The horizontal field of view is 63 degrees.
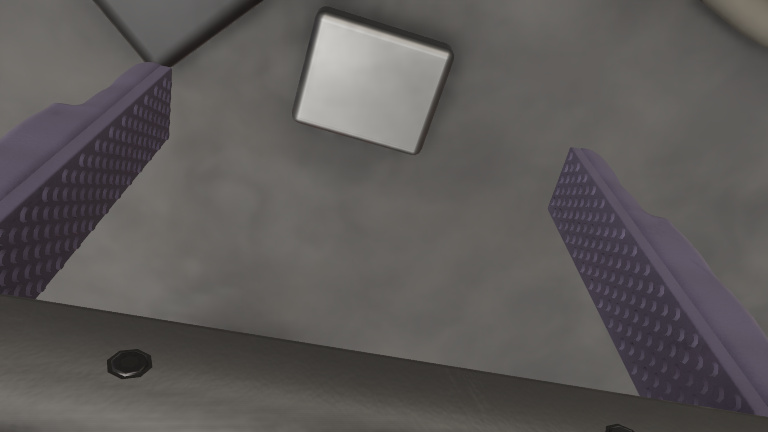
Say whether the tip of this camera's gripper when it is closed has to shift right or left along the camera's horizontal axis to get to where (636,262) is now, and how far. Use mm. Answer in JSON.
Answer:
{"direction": "right", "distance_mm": 65}

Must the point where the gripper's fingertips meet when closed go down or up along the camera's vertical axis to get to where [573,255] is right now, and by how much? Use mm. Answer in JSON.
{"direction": "down", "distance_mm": 36}

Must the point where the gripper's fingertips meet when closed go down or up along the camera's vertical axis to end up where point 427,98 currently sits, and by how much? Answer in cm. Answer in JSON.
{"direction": "up", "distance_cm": 2.6}

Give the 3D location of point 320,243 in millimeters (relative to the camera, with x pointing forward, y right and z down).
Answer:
(322, -32, 14)

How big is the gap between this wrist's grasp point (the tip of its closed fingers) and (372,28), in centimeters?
7.2

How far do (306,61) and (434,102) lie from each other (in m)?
0.057

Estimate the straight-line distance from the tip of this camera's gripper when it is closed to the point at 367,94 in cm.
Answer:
6.7

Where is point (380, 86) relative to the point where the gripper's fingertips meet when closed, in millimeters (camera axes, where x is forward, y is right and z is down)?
(59, 3, -30)

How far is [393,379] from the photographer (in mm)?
77

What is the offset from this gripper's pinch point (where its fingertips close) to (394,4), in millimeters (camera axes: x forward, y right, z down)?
(59, 9, -65)

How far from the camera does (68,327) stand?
0.241 ft

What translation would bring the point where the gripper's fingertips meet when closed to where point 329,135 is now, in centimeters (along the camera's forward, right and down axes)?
(8.7, -2.1, -1.3)

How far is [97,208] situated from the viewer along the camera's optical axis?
15.1 centimetres

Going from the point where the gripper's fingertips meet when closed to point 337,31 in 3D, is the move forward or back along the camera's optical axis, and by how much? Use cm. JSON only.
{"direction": "forward", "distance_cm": 4.8}

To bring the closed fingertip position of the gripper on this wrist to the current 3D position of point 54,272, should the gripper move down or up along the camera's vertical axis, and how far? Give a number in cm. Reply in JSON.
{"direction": "down", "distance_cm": 3.6}

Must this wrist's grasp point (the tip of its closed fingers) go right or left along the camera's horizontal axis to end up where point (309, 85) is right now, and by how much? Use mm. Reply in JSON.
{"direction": "left", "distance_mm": 27}

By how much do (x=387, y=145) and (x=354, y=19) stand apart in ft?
0.182

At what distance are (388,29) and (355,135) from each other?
0.047m

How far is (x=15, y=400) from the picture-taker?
0.063m

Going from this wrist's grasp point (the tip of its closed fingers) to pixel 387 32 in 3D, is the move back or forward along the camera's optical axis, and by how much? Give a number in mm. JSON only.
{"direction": "forward", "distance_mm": 50}
